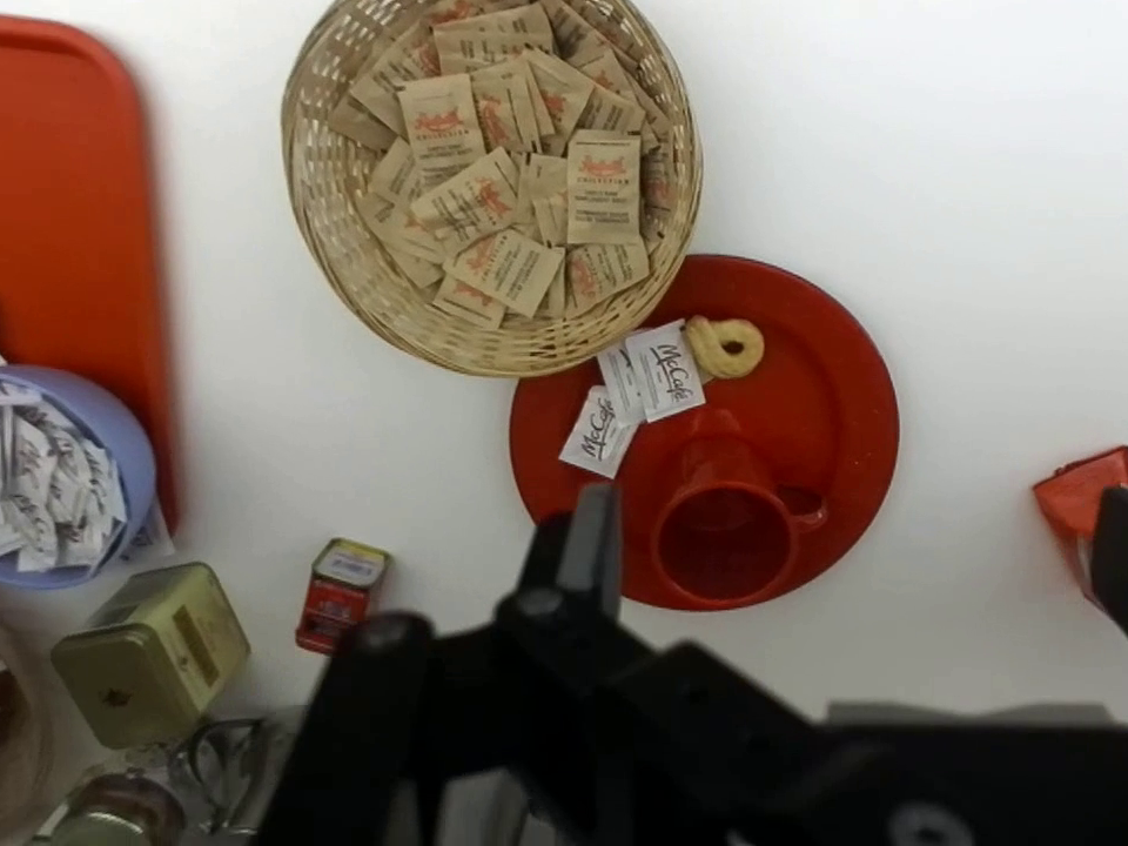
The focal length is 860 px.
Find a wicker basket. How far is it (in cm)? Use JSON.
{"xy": [530, 348], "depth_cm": 51.3}
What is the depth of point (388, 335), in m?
0.49
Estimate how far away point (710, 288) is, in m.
0.56
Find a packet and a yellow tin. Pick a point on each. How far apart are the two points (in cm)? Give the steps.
Packet: pixel (603, 154), depth ≈ 48.3 cm
Yellow tin: pixel (154, 656), depth ≈ 57.1 cm
Difference in the image plane ≈ 43.2 cm
Depth difference = 57.1 - 48.3 = 8.8 cm
Distance = sqrt(difference in the image plane^2 + depth difference^2) = sqrt(43.2^2 + 8.8^2) = 44.1 cm
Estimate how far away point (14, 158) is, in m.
0.53
